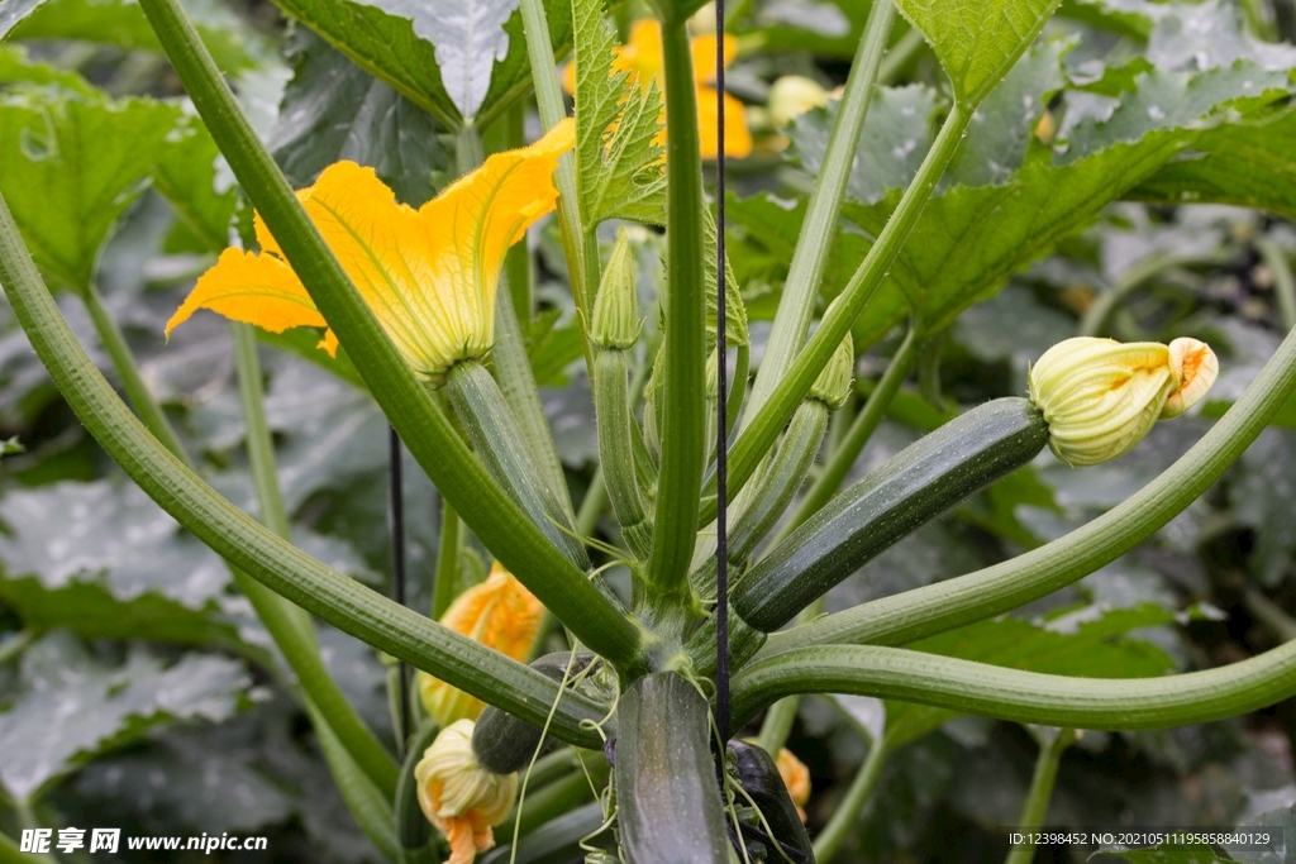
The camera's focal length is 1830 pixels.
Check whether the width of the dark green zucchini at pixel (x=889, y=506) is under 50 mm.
yep
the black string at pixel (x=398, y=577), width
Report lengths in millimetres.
approximately 6 mm
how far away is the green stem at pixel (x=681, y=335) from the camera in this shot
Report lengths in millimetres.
approximately 666 mm
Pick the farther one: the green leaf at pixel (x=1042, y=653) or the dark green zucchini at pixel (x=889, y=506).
the green leaf
